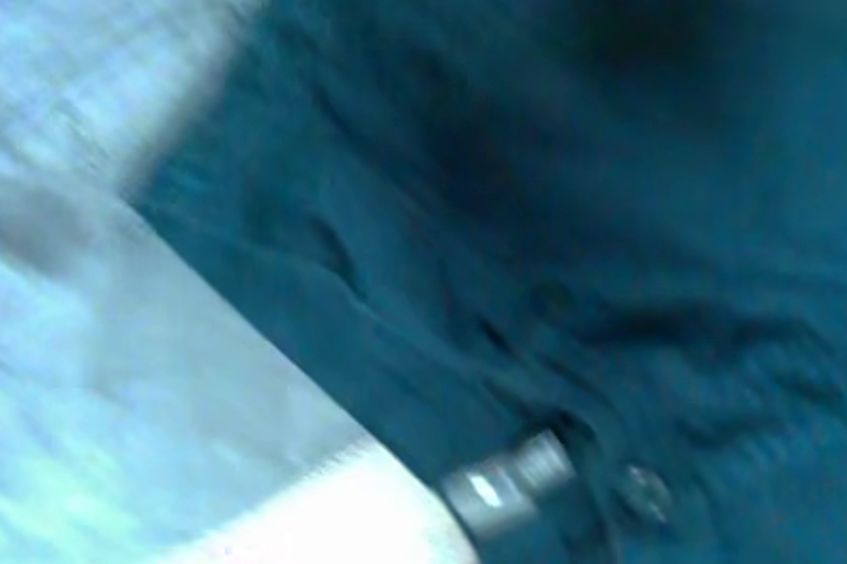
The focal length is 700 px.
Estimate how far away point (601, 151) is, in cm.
27.6
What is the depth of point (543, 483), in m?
0.29
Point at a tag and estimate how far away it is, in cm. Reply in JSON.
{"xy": [511, 481], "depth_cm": 28.8}
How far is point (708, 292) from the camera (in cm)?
28.7
